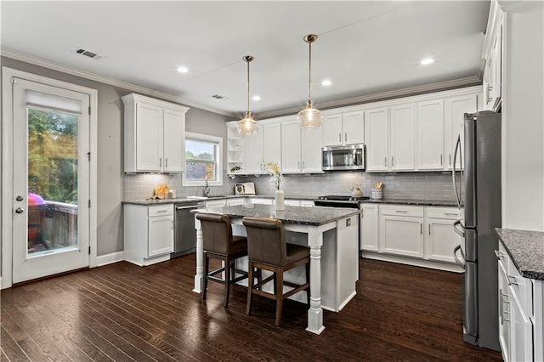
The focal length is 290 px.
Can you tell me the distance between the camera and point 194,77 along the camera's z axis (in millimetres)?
4387

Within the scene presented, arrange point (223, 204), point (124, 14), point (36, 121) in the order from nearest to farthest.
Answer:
point (124, 14)
point (36, 121)
point (223, 204)

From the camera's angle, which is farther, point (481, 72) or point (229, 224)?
point (481, 72)

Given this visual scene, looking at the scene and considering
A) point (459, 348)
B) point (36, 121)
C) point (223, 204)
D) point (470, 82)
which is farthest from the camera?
point (223, 204)

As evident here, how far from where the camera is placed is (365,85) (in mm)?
4715

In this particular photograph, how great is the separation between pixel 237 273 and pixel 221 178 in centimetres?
331

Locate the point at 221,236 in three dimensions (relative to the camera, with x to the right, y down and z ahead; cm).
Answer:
(-50, 55, 291)

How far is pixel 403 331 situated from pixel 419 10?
284cm

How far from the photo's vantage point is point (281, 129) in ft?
19.9

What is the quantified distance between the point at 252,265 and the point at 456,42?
10.8ft

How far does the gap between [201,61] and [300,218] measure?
2501mm

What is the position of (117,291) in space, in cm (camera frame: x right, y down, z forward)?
(-177, 126, 336)

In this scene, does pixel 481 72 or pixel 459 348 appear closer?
pixel 459 348

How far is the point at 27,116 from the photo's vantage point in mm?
3625

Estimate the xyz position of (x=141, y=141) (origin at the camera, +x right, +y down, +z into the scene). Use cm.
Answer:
(-204, -62, 459)

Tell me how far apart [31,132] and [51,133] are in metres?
0.22

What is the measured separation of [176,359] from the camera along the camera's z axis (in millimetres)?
2092

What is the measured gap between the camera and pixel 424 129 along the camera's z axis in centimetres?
452

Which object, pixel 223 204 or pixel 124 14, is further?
pixel 223 204

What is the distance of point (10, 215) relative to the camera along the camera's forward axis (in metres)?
3.48

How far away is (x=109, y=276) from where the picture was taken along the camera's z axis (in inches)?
152

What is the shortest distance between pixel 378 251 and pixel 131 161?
412 cm

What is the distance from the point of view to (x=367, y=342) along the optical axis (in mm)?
2293
